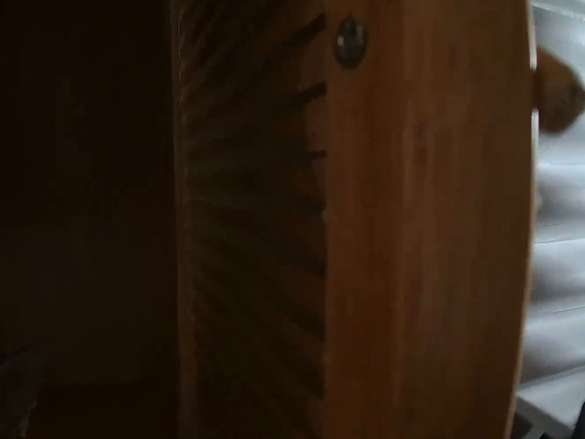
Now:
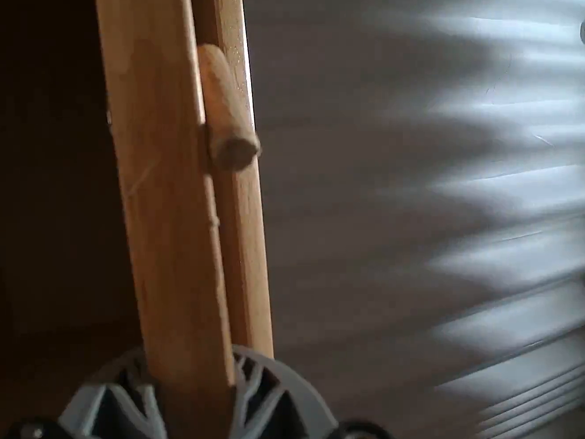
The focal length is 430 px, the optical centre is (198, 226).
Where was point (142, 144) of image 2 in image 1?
moved
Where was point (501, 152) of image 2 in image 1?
[560, 215]
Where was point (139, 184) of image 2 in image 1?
moved
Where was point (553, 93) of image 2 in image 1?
out of view
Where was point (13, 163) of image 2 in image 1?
[18, 163]
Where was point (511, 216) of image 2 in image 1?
[565, 285]
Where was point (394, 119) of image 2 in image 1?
hidden
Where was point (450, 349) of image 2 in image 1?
hidden
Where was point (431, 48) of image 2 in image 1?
hidden
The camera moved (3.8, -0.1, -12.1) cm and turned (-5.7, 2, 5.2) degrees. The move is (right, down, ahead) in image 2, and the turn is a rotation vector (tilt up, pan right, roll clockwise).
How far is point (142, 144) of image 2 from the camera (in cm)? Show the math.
In image 1: it moved, so can't triangulate
Depth by eye: about 9.1 cm
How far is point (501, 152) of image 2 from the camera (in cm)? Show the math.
In image 1: (560, 215)
Lens distortion: too large to triangulate
Depth by eye: about 125.9 cm
